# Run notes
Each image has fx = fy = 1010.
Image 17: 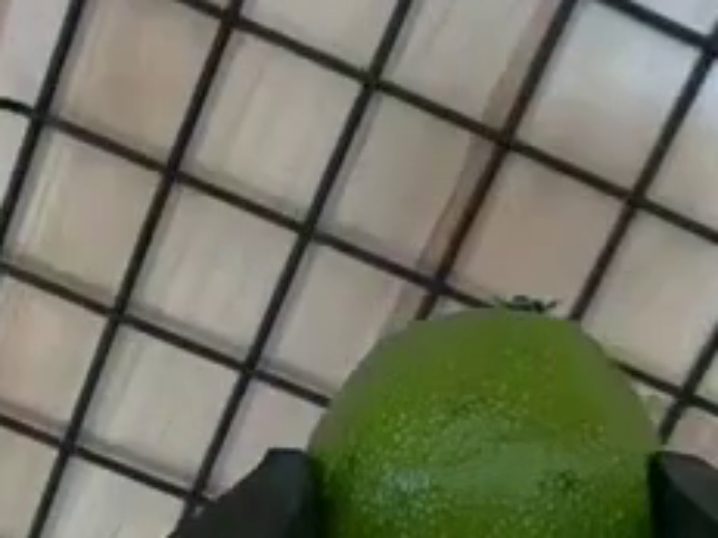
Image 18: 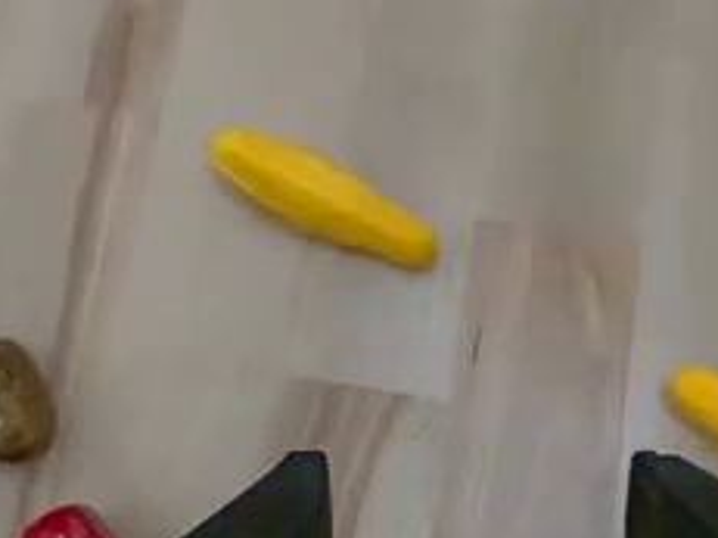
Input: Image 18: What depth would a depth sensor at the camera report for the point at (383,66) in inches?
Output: 10.9in
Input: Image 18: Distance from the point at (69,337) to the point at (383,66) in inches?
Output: 4.3in
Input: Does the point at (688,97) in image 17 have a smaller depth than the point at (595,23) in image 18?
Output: yes
